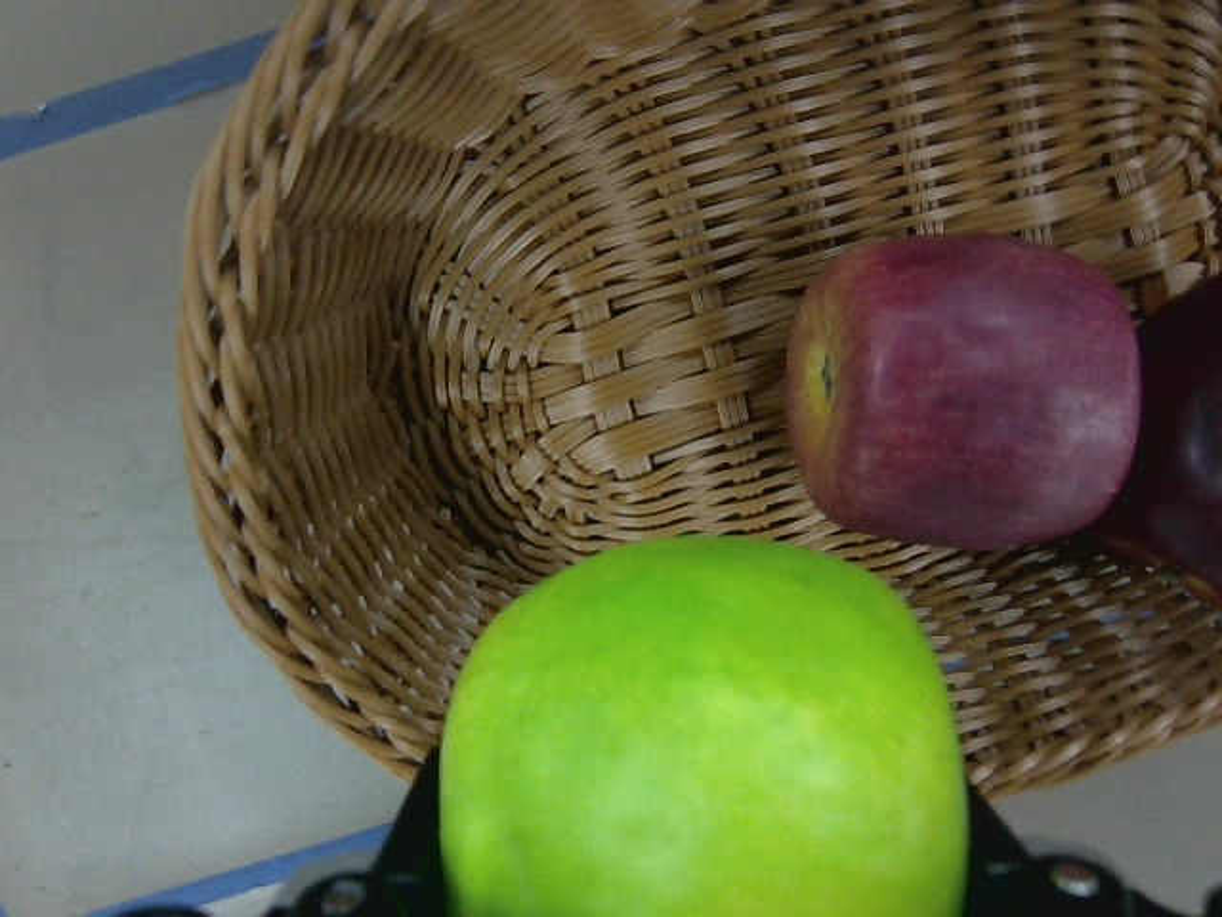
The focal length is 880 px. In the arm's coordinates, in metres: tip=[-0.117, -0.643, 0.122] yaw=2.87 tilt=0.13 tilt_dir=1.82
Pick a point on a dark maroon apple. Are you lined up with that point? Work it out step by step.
Dark maroon apple: at (1165, 516)
Going straight down, the gripper lands at: (630, 575)
Gap right in the picture ≈ 0.127 m
Gap up in the picture ≈ 0.031 m
Picture right, in the arm's axes = (cos(yaw), sin(yaw)) = (cos(2.87), sin(2.87)) = (-0.963, 0.268)
Picture up, in the arm's axes = (-sin(yaw), cos(yaw)) = (-0.268, -0.963)
Move = gap right · picture right + gap up · picture up = 0.127 · (-0.963, 0.268) + 0.031 · (-0.268, -0.963) = (-0.131, 0.004) m
Goal = tip + move = (-0.117, -0.643) + (-0.131, 0.004) = (-0.248, -0.639) m
Length of the move = √((-0.131)² + 0.004²) = 0.131 m
Lined up (within 0.02 m)? 0.131 ≥ 0.02, so no
